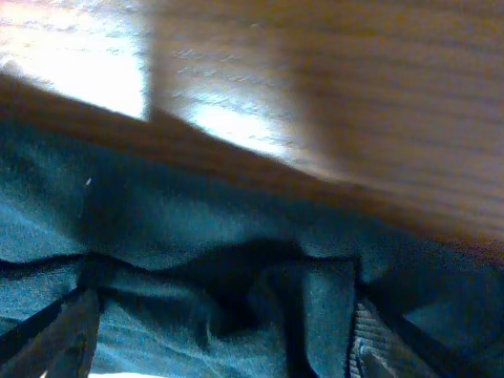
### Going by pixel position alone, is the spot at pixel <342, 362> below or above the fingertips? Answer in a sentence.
The spot at pixel <342, 362> appears below the fingertips in the photo.

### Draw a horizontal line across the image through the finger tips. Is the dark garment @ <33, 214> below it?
No.

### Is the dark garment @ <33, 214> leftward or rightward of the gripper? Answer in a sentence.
The lateral correction needed for the dark garment @ <33, 214> is to the left.

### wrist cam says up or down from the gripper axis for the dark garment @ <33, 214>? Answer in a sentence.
To face the dark garment @ <33, 214> head-on, the arm should shift in its camera frame up.

